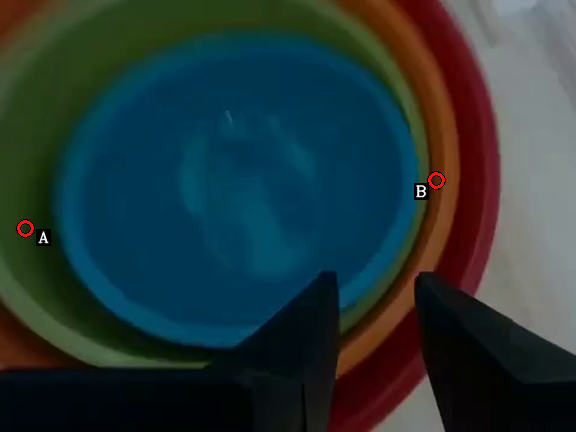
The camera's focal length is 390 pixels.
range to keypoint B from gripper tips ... 0.08 meters
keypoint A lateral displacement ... 0.14 meters left
